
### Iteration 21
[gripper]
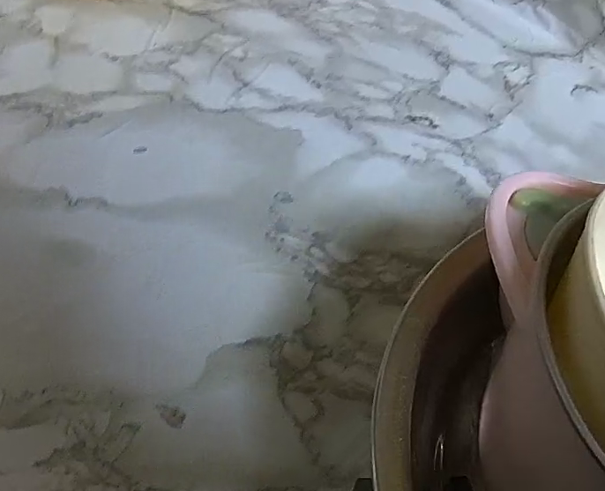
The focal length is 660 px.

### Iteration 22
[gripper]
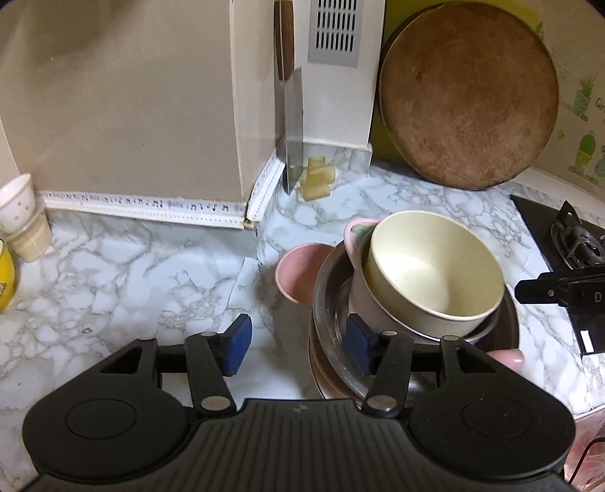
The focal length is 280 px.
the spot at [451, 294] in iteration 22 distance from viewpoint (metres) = 0.217
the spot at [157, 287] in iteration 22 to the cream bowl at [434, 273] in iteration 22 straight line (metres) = 0.304
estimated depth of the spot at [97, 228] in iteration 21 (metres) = 0.263
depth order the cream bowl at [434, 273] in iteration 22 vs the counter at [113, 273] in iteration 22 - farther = counter
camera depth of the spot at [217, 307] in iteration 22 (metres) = 0.295
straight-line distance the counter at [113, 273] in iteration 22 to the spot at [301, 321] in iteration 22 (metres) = 0.258
